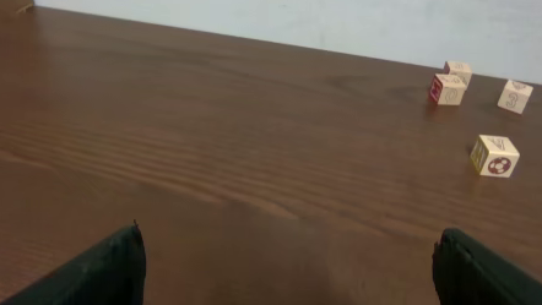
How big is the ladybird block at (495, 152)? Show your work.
Actual size ≈ 3.8 cm
Edge pixels: (493, 175), (497, 136)
Size in the image = √((497 - 493)² + (175 - 136)²) = 39 px
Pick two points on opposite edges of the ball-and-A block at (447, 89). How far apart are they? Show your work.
Actual size ≈ 3.9 cm
Edge pixels: (431, 88), (464, 91)
Size in the image = √((464 - 431)² + (91 - 88)²) = 33 px
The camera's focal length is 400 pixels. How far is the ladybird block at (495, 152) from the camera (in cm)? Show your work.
Distance = focal length · actual size / size in the image = 400 · 3.8 / 39 = 39.0 cm
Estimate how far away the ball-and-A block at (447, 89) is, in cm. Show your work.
Distance = focal length · actual size / size in the image = 400 · 3.9 / 33 = 47.3 cm
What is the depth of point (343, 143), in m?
0.42
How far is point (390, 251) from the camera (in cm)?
30.4
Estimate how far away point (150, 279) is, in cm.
26.6
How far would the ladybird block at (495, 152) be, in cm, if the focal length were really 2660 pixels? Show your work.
Distance = focal length · actual size / size in the image = 2660 · 3.8 / 39 = 259.2 cm
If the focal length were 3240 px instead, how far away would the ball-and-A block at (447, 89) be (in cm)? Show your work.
Distance = focal length · actual size / size in the image = 3240 · 3.9 / 33 = 382.9 cm
